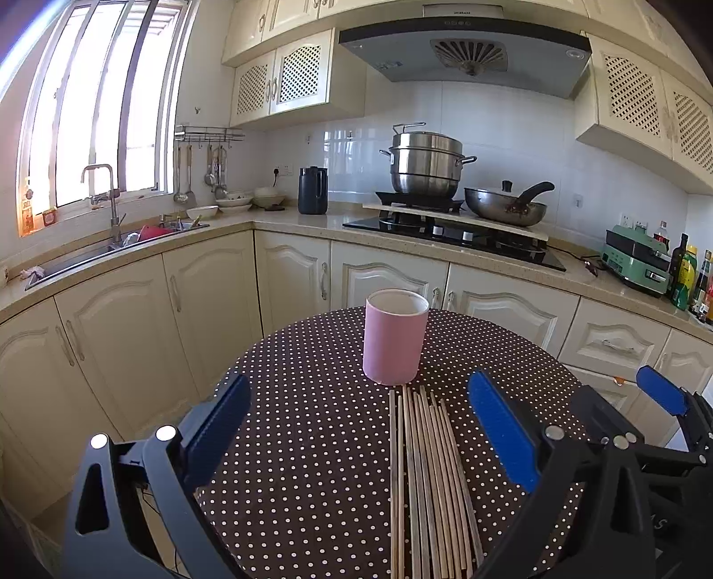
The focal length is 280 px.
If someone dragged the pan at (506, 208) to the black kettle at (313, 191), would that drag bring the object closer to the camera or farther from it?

Farther.

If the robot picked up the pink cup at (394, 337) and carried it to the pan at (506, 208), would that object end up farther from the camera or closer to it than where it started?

Farther.

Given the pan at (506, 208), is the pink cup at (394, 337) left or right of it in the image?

Left.

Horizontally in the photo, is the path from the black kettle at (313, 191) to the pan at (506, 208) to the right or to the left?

Right.

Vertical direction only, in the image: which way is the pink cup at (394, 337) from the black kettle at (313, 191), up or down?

Down.

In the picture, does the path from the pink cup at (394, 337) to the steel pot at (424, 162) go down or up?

Up.

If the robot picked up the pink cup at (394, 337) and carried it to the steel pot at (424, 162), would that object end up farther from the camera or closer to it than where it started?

Farther.

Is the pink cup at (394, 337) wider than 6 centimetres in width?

Yes.

